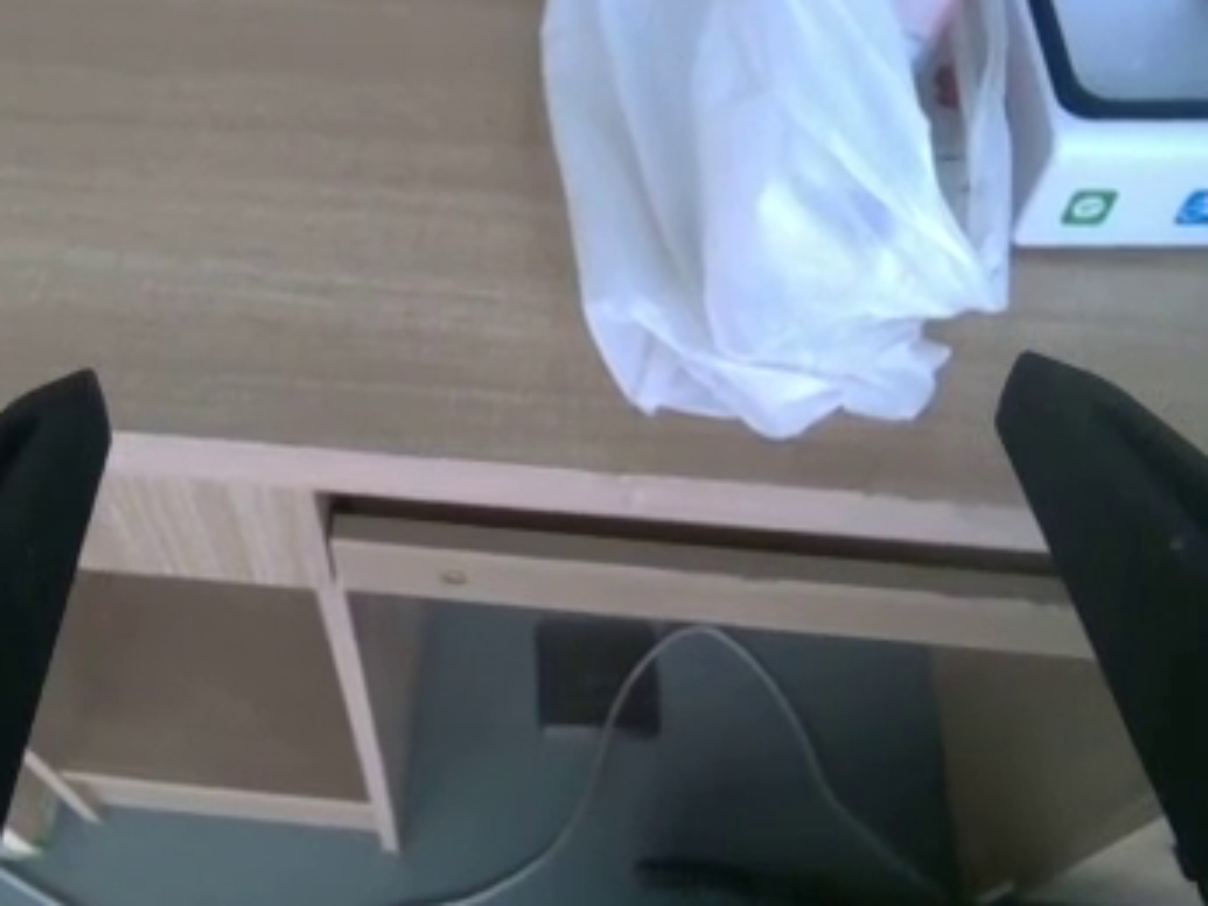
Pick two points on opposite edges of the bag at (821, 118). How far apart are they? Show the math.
True size: about 16.2 cm
Edge pixels: (551, 118), (1003, 118)
Size in pixels = 1003 - 551 = 452 px
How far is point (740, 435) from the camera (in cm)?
39.9
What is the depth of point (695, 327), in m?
0.358
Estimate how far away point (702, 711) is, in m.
1.052
